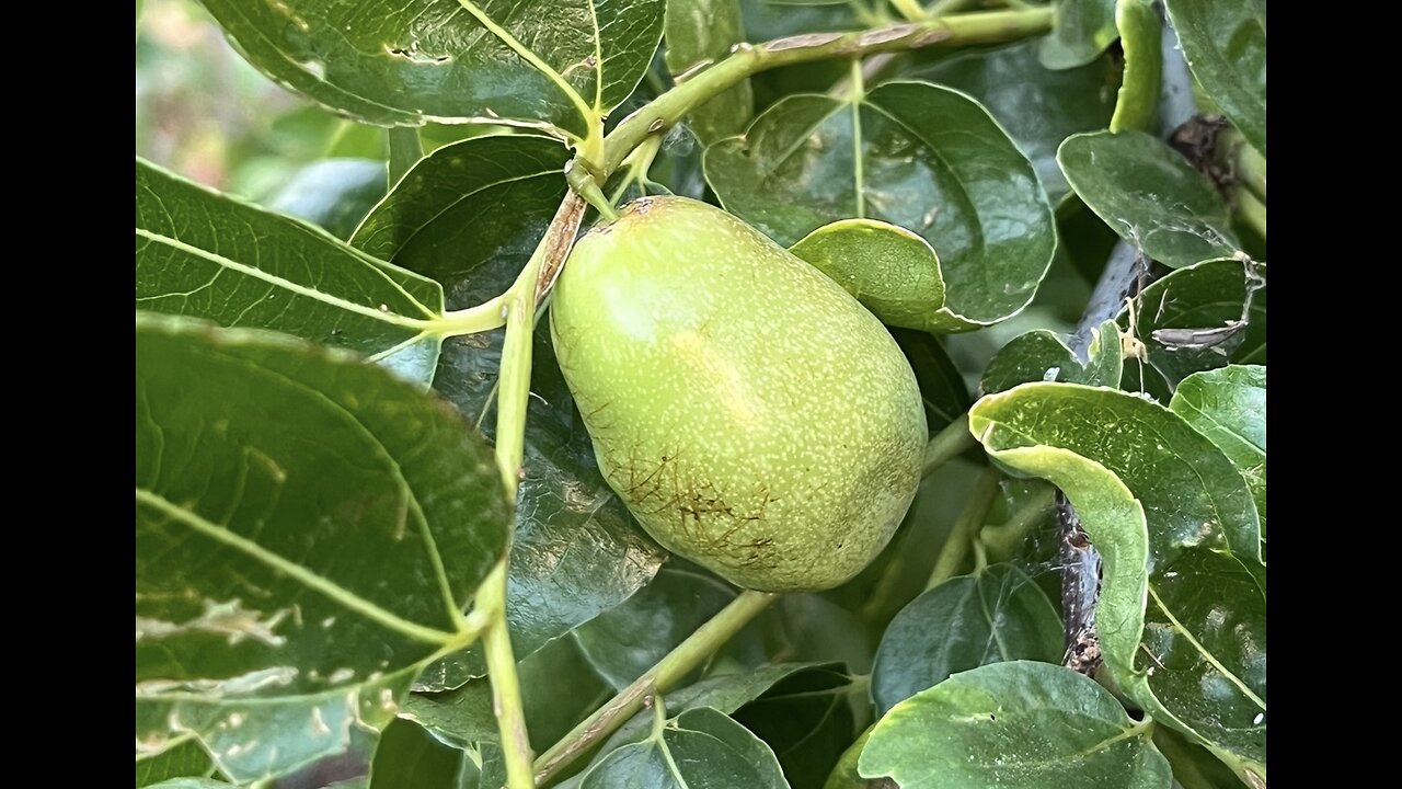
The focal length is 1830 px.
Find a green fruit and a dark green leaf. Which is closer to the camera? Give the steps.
Green fruit: pixel (737, 396), depth ≈ 15.0 cm
Dark green leaf: pixel (296, 540), depth ≈ 12.5 cm
Compare the depths: 12.5 < 15.0
Answer: dark green leaf
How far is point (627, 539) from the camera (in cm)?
16.9
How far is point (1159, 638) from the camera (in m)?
0.149
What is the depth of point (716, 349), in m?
0.150
